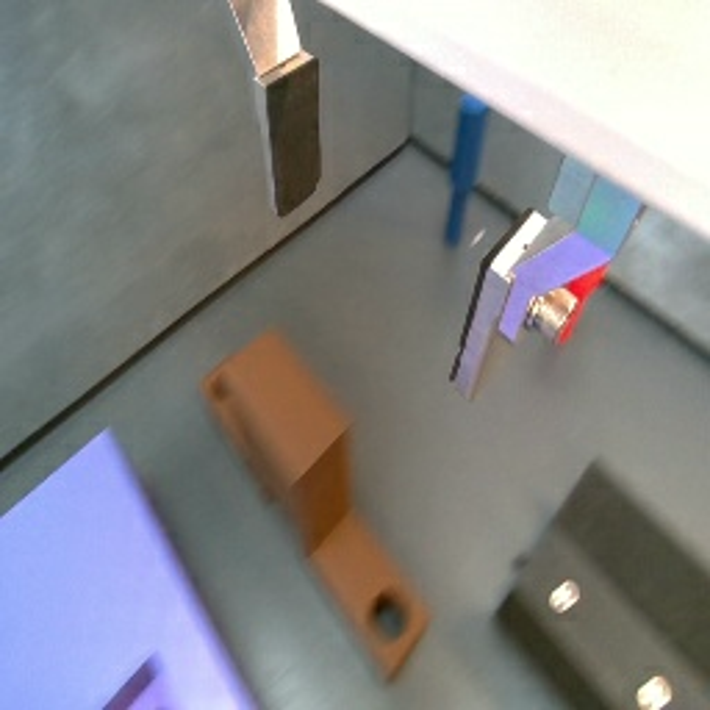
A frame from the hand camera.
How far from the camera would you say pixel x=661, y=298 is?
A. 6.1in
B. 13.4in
B
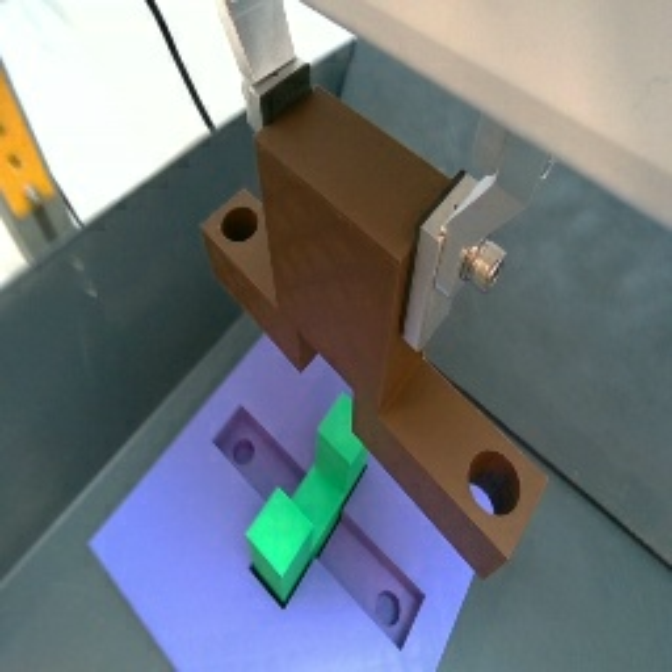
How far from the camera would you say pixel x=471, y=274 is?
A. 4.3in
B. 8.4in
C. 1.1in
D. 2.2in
A
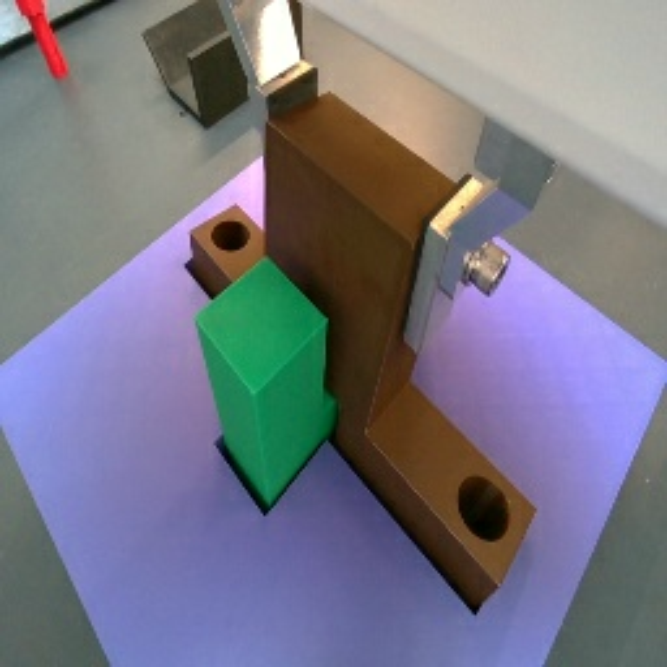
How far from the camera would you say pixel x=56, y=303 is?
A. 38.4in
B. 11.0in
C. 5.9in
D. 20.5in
B
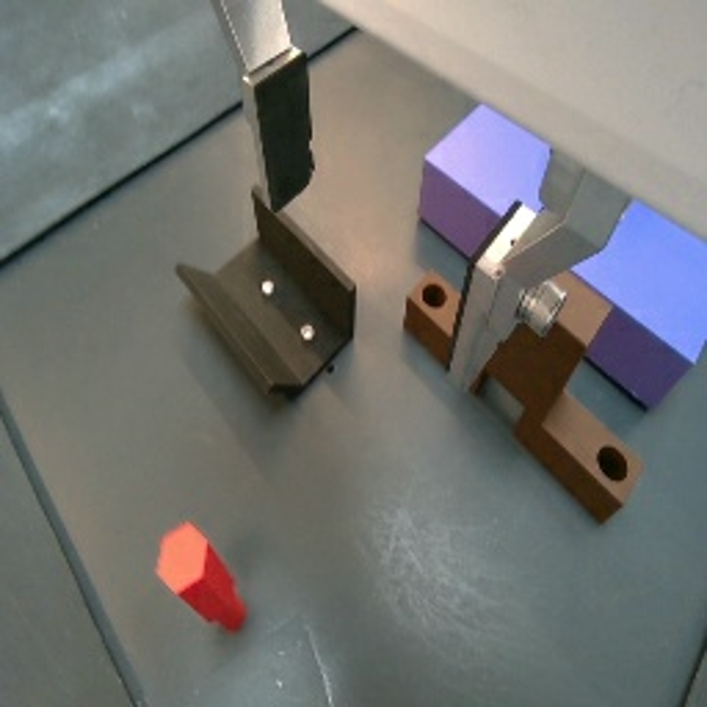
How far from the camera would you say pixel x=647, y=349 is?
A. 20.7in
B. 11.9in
B
